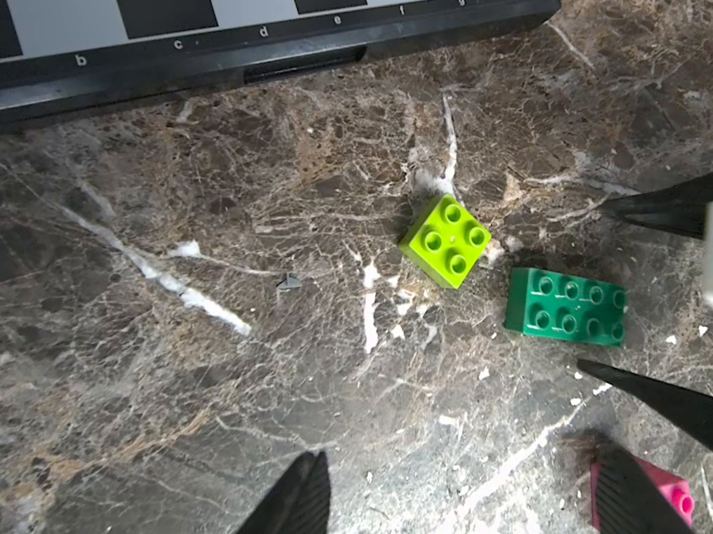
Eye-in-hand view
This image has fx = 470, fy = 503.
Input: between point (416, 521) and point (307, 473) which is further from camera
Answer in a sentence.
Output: My answer is point (416, 521).
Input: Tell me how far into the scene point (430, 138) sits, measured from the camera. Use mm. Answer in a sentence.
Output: Point (430, 138) sits about 241mm away.
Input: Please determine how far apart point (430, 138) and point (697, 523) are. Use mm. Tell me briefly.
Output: 274mm
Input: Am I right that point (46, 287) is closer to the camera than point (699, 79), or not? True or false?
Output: true
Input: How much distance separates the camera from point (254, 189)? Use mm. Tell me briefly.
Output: Roughly 224mm.
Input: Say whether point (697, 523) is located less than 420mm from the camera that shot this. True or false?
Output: true
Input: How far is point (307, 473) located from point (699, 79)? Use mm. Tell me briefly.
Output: Best guess: 348mm.
